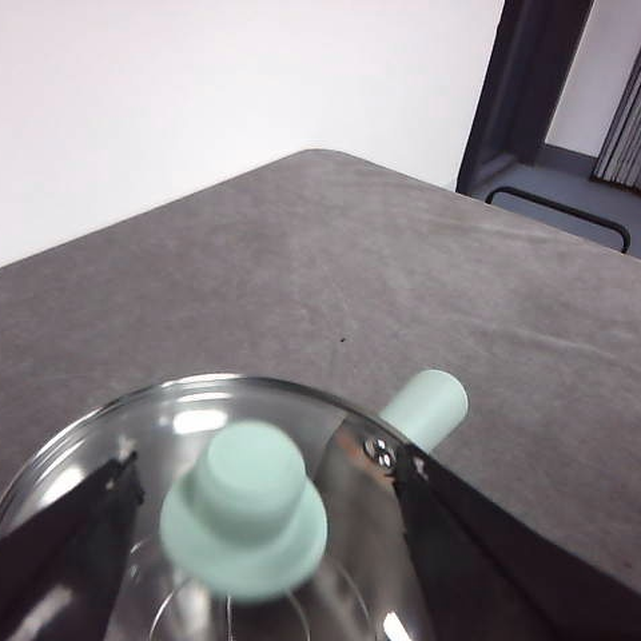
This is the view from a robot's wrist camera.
Q: What's the depth to the small green knob at x=242, y=510? [mm] Just the number.
A: 162
Q: Sideways move to line up with the small green knob at x=242, y=510, please. [mm] Just the number. Use signs: + is right.
A: -8
